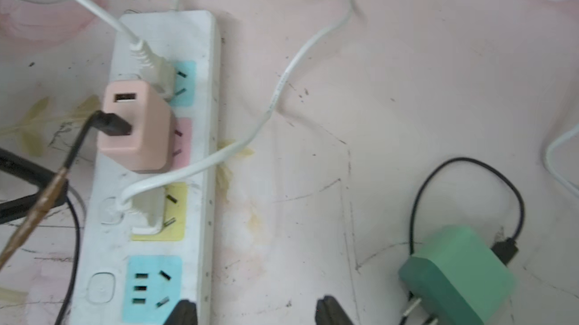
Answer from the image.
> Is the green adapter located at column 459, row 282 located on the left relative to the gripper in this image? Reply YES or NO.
NO.
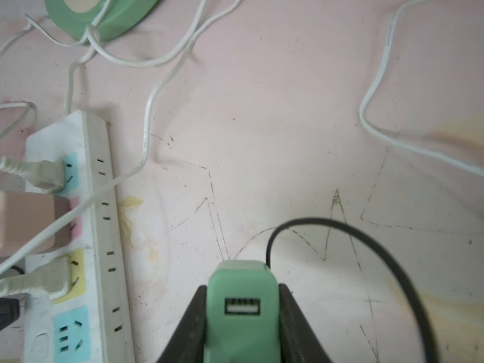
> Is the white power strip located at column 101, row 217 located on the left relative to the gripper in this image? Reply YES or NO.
YES.
